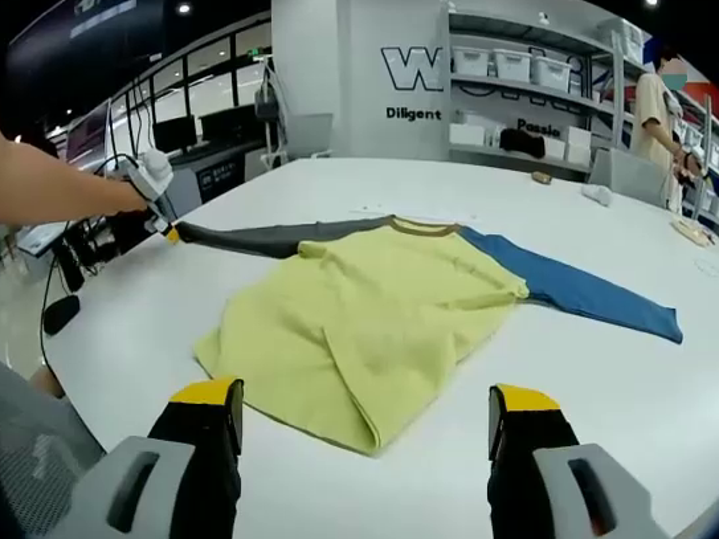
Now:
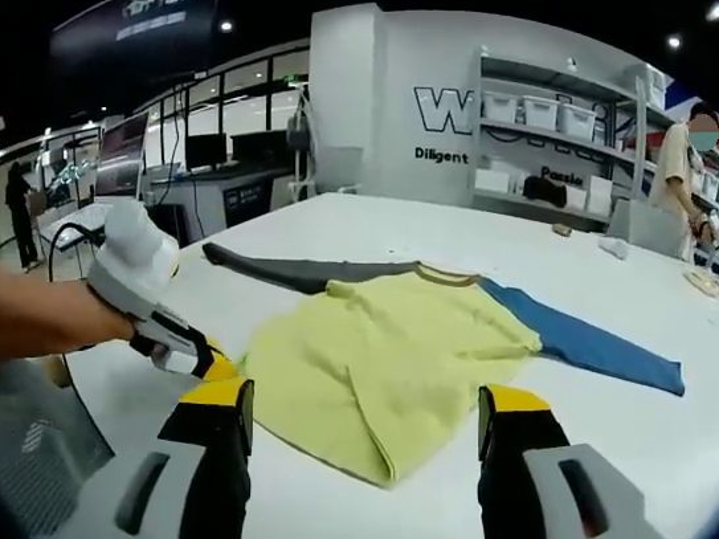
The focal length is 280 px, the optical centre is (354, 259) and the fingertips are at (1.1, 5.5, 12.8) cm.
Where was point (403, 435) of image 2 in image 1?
[385, 395]
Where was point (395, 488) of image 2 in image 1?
[381, 454]
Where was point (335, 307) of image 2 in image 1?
[308, 268]
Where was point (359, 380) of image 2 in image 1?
[336, 340]
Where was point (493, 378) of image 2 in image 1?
[478, 329]
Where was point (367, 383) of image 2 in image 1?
[344, 343]
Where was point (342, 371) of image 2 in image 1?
[317, 333]
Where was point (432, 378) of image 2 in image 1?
[413, 332]
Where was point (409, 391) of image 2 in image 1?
[390, 348]
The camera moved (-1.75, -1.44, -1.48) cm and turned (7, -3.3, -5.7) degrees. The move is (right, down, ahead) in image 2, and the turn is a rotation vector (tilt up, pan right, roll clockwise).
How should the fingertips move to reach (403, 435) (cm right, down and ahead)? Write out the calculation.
In image 1: (385, 395)
Lens distortion: too large to triangulate
Estimated depth ≈ 20.2 cm
Right of the camera ≈ 4.2 cm
Down from the camera ≈ 14.9 cm
From the fingertips = (right, down, depth) - fingertips = (4.2, 14.9, 20.2) - (1.1, 5.5, 12.8) = (3.1, 9.4, 7.4) cm
Would closing now pinch that exact spot? no
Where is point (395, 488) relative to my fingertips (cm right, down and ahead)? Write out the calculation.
In image 1: (381, 454)
Lens distortion: too large to triangulate
Estimated depth ≈ 16.2 cm
Right of the camera ≈ 3.2 cm
Down from the camera ≈ 17.7 cm
From the fingertips = (right, down, depth) - fingertips = (3.2, 17.7, 16.2) - (1.1, 5.5, 12.8) = (2.1, 12.2, 3.4) cm
Would closing now pinch that exact spot? no
